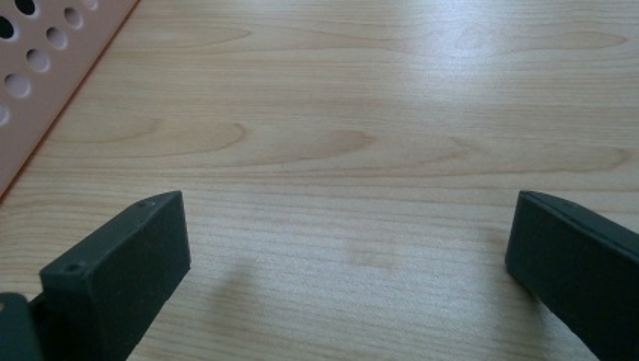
Input: quick check: the spot at column 125, row 119 or the spot at column 455, row 283 closer to cam?
Output: It's the spot at column 455, row 283.
Input: quick check: the spot at column 424, row 170 or the spot at column 264, row 80 closer to cam?
Output: It's the spot at column 424, row 170.
Input: quick check: the spot at column 525, row 206 or the spot at column 62, row 146 closer to cam?
Output: It's the spot at column 525, row 206.
